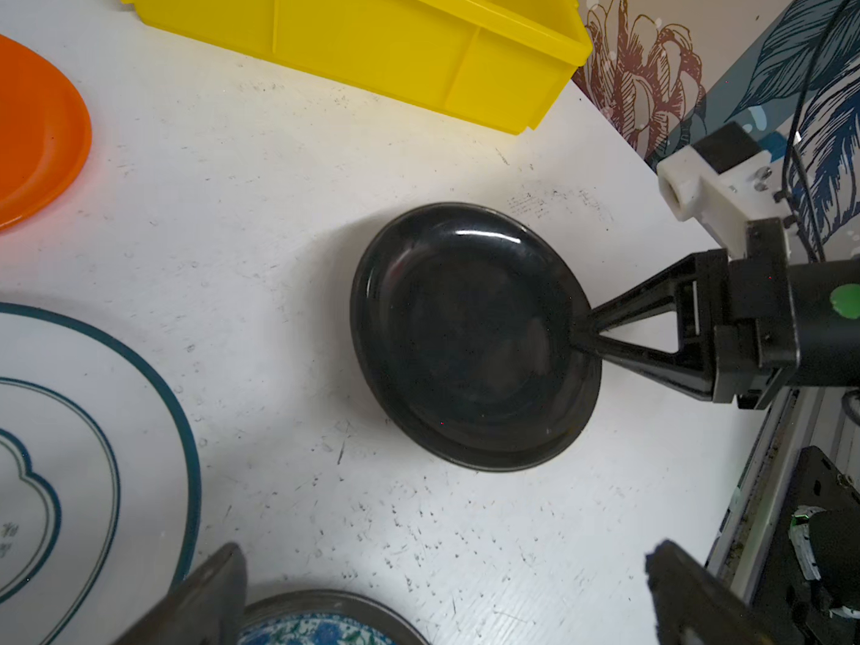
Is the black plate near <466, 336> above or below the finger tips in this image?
above
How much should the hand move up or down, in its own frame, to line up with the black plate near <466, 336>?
37 millimeters down
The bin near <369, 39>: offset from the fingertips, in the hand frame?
60 millimeters to the left / 131 millimeters up / 325 millimeters forward
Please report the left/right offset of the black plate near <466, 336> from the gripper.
13 millimeters to the right
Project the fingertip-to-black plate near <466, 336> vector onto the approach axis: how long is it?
171 millimeters
